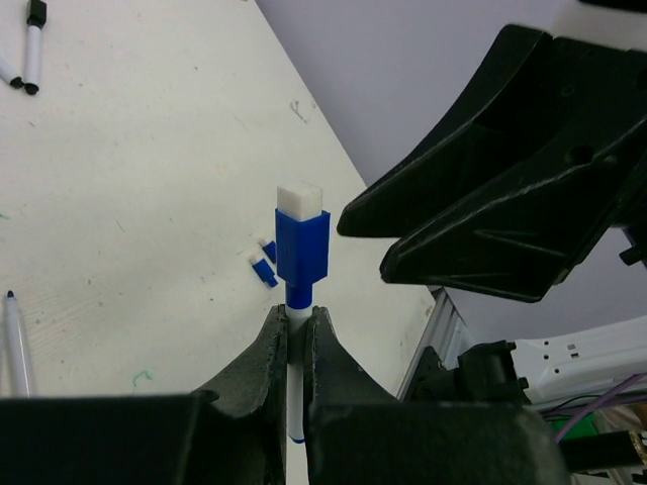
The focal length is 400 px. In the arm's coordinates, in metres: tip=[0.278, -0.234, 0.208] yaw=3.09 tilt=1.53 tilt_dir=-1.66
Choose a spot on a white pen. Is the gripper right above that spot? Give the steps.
White pen: pixel (21, 369)
Spot straight below the gripper: (94, 416)
Offset right in the image ≈ -0.051 m
Offset up in the image ≈ 0.016 m
Image right, in the arm's axes = (cos(yaw), sin(yaw)) = (cos(3.09), sin(3.09)) = (-0.999, 0.052)
Image up, in the arm's axes = (-sin(yaw), cos(yaw)) = (-0.052, -0.999)
Move = offset right * image right + offset up * image up = -0.051 * (-0.999, 0.052) + 0.016 * (-0.052, -0.999) = (0.050, -0.019) m
Target = tip + move = (0.278, -0.234) + (0.050, -0.019) = (0.328, -0.253) m
Length of the move = sqrt(0.050^2 + (-0.019)^2) = 0.053 m
Lined up (within 0.02 m)? 0.053 >= 0.02, so no
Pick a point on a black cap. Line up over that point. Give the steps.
Black cap: pixel (34, 15)
Spot straight below the gripper: (94, 416)
Offset right in the image ≈ -0.164 m
Offset up in the image ≈ 0.300 m
Image right, in the arm's axes = (cos(yaw), sin(yaw)) = (cos(3.09), sin(3.09)) = (-0.999, 0.052)
Image up, in the arm's axes = (-sin(yaw), cos(yaw)) = (-0.052, -0.999)
Move = offset right * image right + offset up * image up = -0.164 * (-0.999, 0.052) + 0.300 * (-0.052, -0.999) = (0.148, -0.308) m
Target = tip + move = (0.278, -0.234) + (0.148, -0.308) = (0.426, -0.542) m
Length of the move = sqrt(0.148^2 + (-0.308)^2) = 0.342 m
Lined up already (within 0.02 m)? 0.342 >= 0.02, so no
